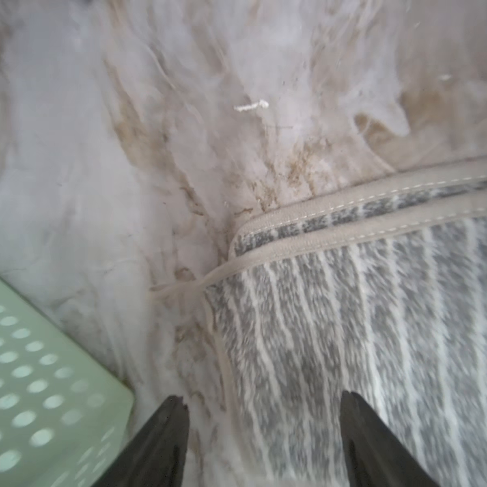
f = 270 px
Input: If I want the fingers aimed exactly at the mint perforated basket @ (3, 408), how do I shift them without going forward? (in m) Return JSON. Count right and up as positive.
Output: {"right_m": -0.141, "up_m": -0.048}
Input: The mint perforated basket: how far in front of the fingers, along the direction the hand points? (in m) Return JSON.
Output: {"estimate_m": 0.033}
